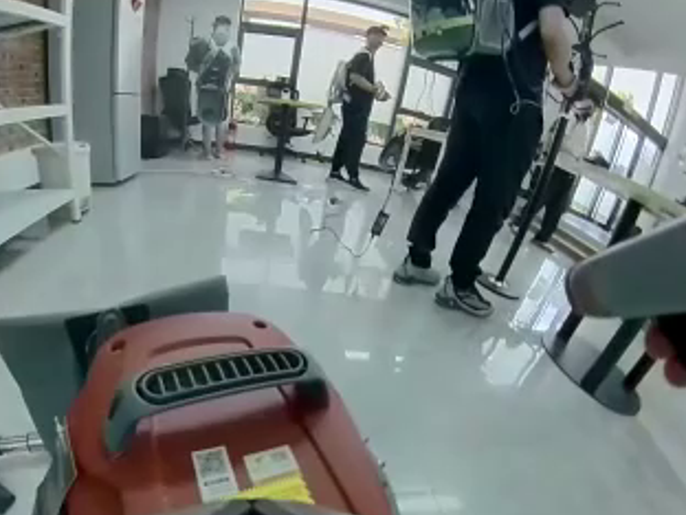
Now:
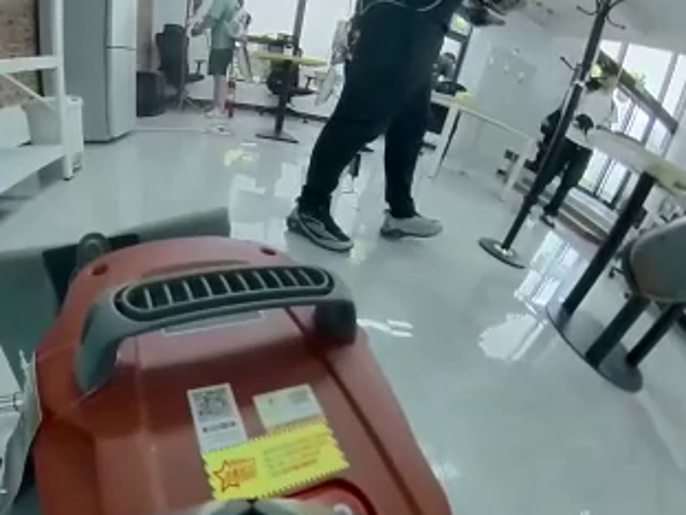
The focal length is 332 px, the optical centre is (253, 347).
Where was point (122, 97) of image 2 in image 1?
[127, 142]
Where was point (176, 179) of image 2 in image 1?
[180, 222]
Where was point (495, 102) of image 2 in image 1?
hidden
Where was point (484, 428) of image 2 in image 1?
[479, 461]
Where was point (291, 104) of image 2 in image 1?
[289, 144]
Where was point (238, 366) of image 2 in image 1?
[232, 431]
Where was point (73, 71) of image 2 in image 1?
[81, 118]
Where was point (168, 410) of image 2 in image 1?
[177, 468]
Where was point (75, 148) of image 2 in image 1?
[83, 192]
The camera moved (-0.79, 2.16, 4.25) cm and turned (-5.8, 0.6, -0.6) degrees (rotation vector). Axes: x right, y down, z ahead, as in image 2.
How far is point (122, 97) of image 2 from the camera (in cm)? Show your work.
Same point in image 1: (127, 142)
Lens distortion: too large to triangulate
Depth ≈ 197.9 cm
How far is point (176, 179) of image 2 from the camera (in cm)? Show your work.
Same point in image 1: (180, 222)
Lens distortion: too large to triangulate
Depth ≈ 158.0 cm
